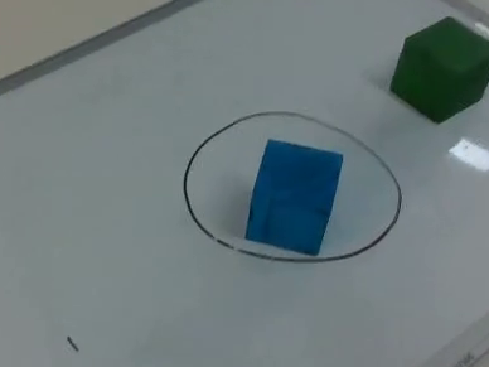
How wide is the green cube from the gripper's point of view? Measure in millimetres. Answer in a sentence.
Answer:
The green cube is roughly 73 mm across.
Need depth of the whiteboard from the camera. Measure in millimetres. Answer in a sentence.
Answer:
The camera is separated from the whiteboard by 498 mm.
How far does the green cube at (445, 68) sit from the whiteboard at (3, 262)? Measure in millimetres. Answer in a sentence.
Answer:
Measured in 3D, the distance from the whiteboard to the green cube is 336 mm.
